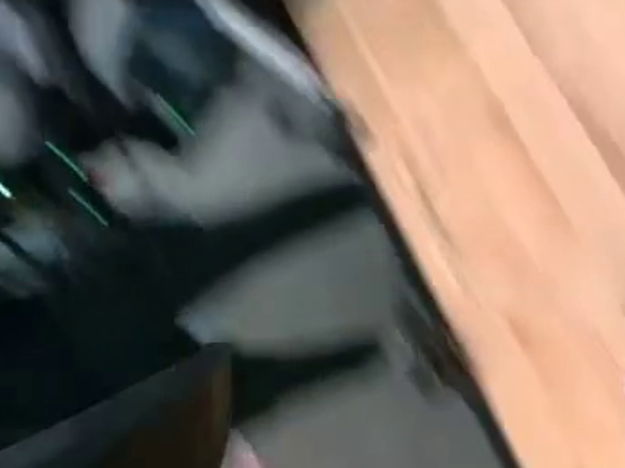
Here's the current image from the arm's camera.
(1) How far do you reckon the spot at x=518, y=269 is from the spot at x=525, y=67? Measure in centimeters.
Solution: approx. 15.9 centimeters
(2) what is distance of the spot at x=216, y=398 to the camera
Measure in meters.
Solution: approx. 0.098 meters
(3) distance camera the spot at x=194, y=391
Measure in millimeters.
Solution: approx. 89 millimeters
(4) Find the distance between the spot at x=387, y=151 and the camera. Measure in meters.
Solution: approx. 0.557 meters
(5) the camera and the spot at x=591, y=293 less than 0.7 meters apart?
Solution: yes
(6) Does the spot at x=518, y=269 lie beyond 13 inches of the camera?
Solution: yes
